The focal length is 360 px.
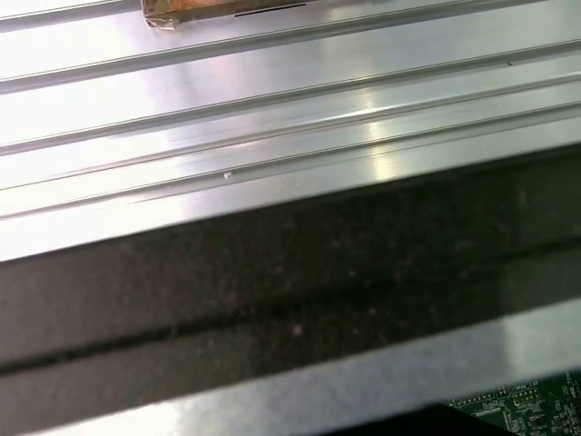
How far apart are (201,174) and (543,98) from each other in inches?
8.52

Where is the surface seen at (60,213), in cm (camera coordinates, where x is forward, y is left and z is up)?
(20.6, 13.2, 0.6)

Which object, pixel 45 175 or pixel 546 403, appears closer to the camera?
pixel 546 403

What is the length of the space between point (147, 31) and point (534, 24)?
240 millimetres

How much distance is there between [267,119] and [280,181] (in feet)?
0.122

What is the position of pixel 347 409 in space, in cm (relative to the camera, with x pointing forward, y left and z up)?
(2.9, -0.5, -1.5)

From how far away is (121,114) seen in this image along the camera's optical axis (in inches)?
8.22

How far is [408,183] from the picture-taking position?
0.101ft

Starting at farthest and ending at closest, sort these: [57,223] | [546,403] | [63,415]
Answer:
[57,223], [546,403], [63,415]

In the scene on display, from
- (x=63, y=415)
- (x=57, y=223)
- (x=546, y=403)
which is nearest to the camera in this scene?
(x=63, y=415)

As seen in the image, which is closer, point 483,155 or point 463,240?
point 463,240

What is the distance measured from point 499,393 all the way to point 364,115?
0.164 m

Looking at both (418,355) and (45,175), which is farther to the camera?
(45,175)

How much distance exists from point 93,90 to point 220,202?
3.94 inches

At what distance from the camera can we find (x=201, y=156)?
210 millimetres

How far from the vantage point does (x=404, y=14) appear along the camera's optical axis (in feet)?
0.730

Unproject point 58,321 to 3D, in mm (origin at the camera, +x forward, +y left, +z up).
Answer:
(29, 19, -8)

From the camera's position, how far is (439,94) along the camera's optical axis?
0.219 metres

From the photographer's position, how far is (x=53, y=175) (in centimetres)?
20.5

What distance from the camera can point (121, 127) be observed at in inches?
8.20

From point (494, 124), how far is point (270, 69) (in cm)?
14.3

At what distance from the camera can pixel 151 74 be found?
0.696 ft

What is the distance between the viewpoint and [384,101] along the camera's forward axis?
21.8 cm
